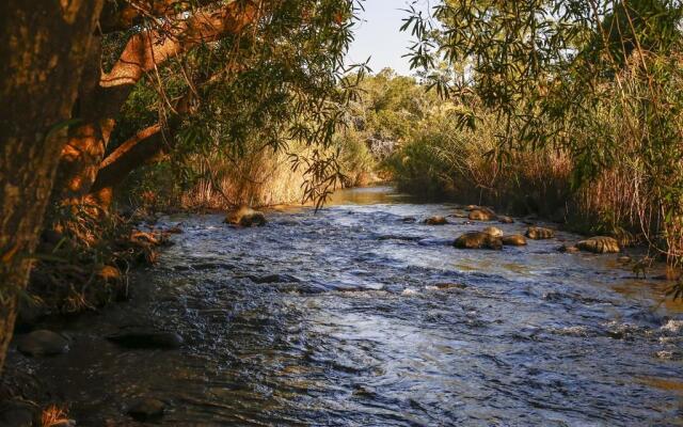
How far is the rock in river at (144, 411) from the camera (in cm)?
469.1
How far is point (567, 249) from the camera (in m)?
12.195
